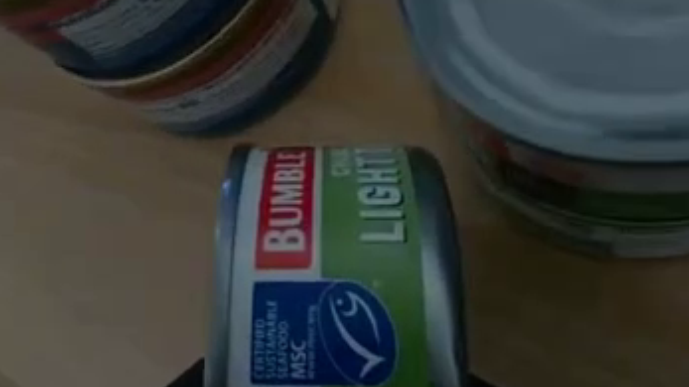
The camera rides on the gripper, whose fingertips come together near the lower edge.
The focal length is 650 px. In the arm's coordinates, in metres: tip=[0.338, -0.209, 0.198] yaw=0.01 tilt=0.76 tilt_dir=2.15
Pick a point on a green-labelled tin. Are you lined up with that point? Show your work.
Green-labelled tin: at (342, 366)
Going straight down, the gripper lands at: (320, 379)
Offset right in the picture ≈ 0.015 m
Offset up in the picture ≈ -0.002 m
Picture right, in the arm's axes = (cos(yaw), sin(yaw)) = (cos(0.01), sin(0.01)) = (1.000, 0.010)
Picture up, in the arm's axes = (-sin(yaw), cos(yaw)) = (-0.010, 1.000)
Move = offset right × picture right + offset up × picture up = 0.015 × (1.000, 0.010) + (-0.002) × (-0.010, 1.000) = (0.015, -0.002) m
Target = tip + move = (0.338, -0.209) + (0.015, -0.002) = (0.353, -0.211) m
Distance to move = √(0.015² + (-0.002)²) = 0.015 m
Lined up (within 0.02 m)? 0.015 < 0.02, so yes
